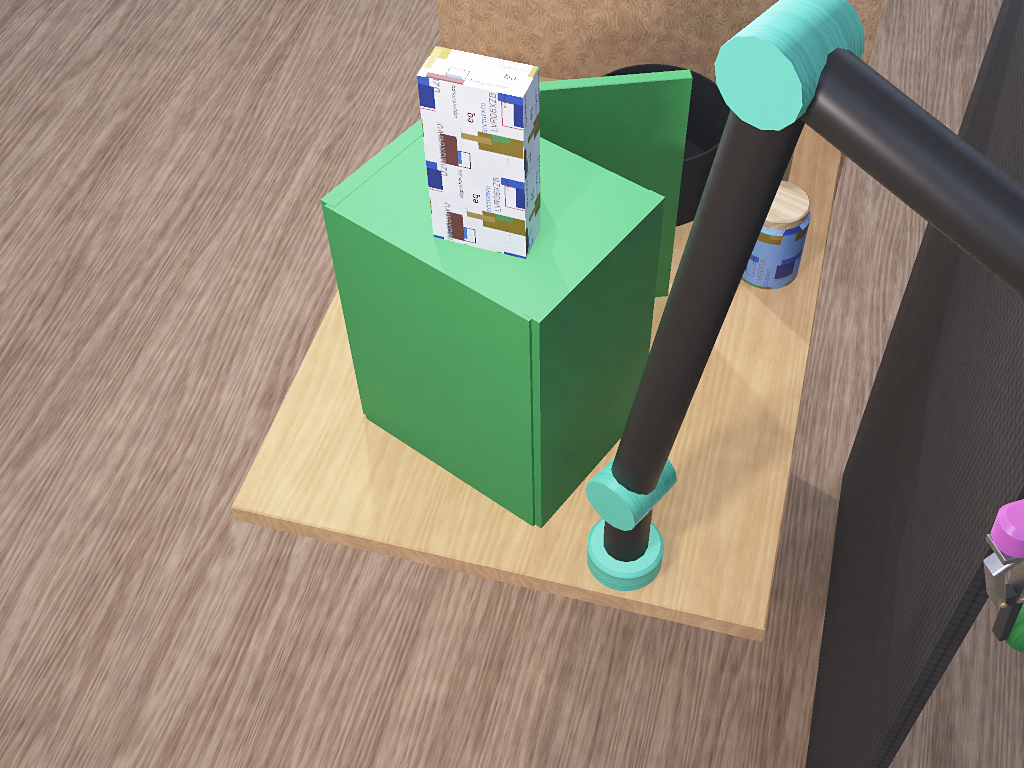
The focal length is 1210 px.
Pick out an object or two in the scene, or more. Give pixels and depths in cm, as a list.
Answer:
- box [482,149]: 101.0 cm

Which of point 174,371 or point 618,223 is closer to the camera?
point 618,223

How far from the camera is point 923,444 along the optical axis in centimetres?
145.8

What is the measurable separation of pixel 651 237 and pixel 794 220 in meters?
0.336

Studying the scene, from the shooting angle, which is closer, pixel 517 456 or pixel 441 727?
pixel 517 456

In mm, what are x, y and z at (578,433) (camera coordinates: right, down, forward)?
(69, 52, 1262)

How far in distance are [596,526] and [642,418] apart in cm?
26.4

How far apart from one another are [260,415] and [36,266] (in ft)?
2.362

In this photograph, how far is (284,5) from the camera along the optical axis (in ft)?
11.120

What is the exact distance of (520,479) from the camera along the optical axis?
1.259m

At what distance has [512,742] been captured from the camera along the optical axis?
205.1 cm

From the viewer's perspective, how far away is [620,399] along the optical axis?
4.324ft

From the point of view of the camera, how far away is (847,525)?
2.108 meters

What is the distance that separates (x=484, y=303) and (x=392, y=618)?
124.3 centimetres

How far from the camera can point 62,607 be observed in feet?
7.319

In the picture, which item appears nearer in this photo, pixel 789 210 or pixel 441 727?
pixel 789 210

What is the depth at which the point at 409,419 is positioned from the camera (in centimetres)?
133.6

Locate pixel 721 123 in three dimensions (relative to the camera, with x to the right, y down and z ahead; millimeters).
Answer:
(278, -346, 1609)
